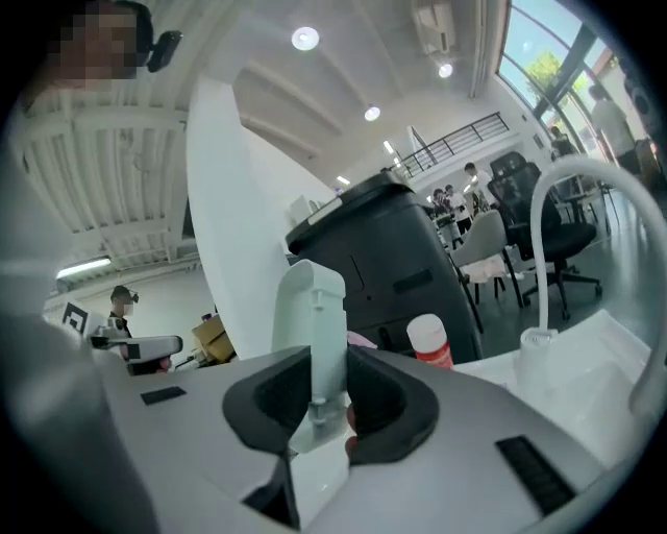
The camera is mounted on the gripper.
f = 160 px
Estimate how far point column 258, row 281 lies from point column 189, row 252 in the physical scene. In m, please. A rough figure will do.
around 3.35 metres

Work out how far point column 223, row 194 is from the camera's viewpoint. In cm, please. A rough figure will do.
around 46 centimetres

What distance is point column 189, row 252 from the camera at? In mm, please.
around 2472 millimetres

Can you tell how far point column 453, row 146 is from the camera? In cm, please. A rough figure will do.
around 357 centimetres

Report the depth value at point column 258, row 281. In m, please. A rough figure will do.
around 0.47 metres

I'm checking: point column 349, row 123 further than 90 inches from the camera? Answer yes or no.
yes

